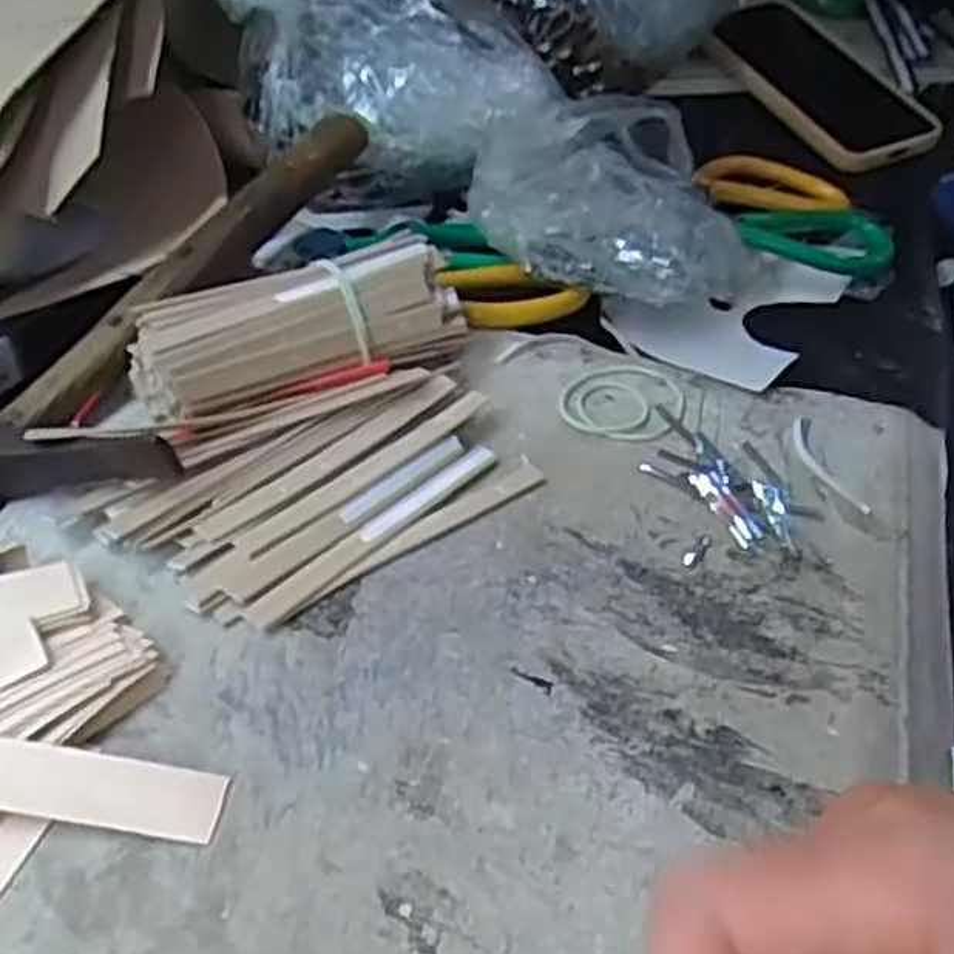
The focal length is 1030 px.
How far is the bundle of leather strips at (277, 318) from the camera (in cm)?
38.4
